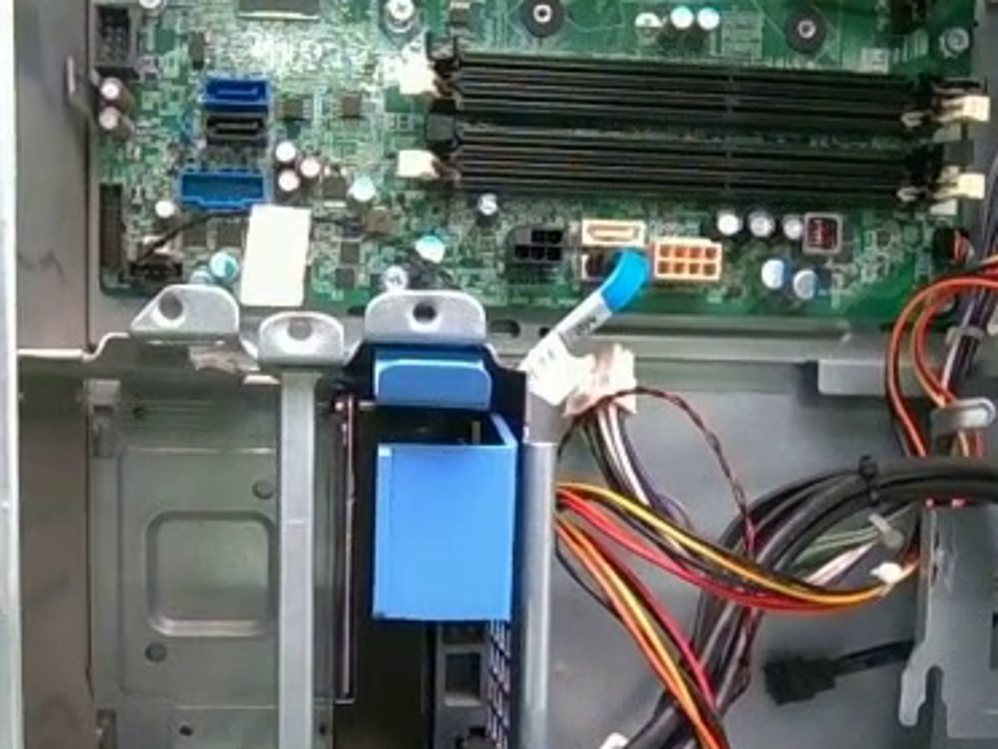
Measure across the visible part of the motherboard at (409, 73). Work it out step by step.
Real size ≈ 24.0 cm
Edge pixels: (92, 71), (966, 79)
Size in the image = √((966 − 92)² + (79 − 71)²) = 874 px
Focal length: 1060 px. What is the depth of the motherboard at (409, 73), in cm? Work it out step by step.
Depth = focal length × real size / size in the image = 1060 × 24.0 / 874 = 29.1 cm
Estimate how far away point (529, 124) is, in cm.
28.9
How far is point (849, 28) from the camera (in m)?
0.297
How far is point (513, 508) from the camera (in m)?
0.158
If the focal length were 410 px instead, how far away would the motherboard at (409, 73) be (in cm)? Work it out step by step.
Depth = focal length × real size / size in the image = 410 × 24.0 / 874 = 11.3 cm
